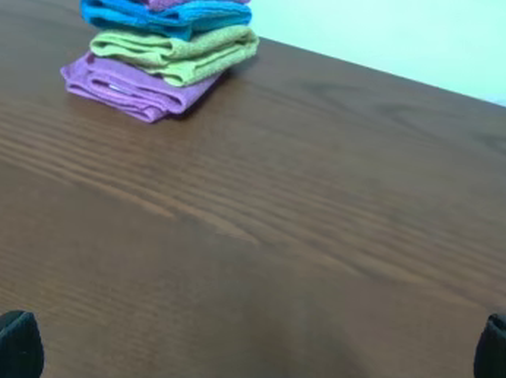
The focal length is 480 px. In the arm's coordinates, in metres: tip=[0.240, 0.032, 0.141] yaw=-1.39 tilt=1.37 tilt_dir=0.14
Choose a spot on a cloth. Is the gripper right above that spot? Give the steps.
Cloth: pixel (174, 59)
Spot straight below the gripper: below the picture
Offset right in the picture ~ -0.052 m
Offset up in the picture ~ 0.339 m
Picture right, in the arm's axes = (cos(yaw), sin(yaw)) = (cos(-1.39), sin(-1.39)) = (0.180, -0.984)
Picture up, in the arm's axes = (-sin(yaw), cos(yaw)) = (0.984, 0.180)
Move = offset right * picture right + offset up * picture up = -0.052 * (0.180, -0.984) + 0.339 * (0.984, 0.180) = (0.324, 0.112) m
Goal = tip + move = (0.240, 0.032) + (0.324, 0.112) = (0.564, 0.144) m
Length of the move = sqrt(0.324**2 + 0.112**2) = 0.343 m
Lined up (within 0.02 m)? 0.343 >= 0.02, so no
